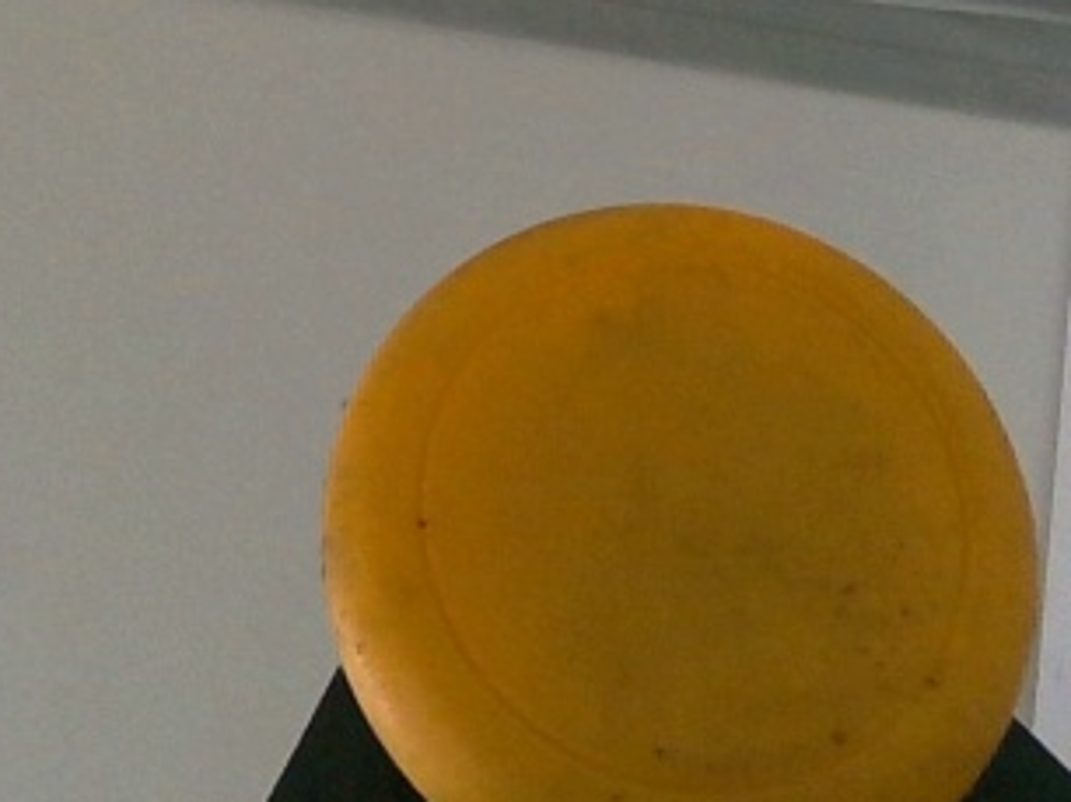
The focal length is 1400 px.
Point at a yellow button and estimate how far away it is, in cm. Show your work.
Pixel: (684, 551)
Endpoints: (327, 558), (1034, 558)
Size in the image = 1034 - 327 = 707 px
True size: about 3.6 cm
Depth = focal length * true size / size in the image = 1400 * 3.6 / 707 = 7.1 cm
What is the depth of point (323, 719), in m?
0.076
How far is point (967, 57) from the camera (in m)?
0.840
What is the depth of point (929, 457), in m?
0.071
